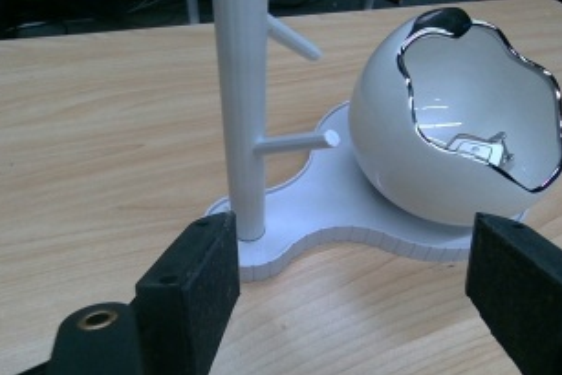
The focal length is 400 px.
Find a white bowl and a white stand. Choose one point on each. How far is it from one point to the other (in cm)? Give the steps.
White bowl: at (458, 125), depth ~ 28.0 cm
White stand: at (326, 205), depth ~ 26.2 cm
Gap across the image ~ 11.0 cm
Depth gap = 28.0 - 26.2 = 1.8 cm
Straight-line distance = sqrt(gap across the image**2 + depth gap**2) = sqrt(11.0**2 + 1.8**2) = 11.1 cm
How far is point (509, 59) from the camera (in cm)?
26.6
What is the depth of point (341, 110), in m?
0.33
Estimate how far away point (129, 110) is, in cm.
31.9
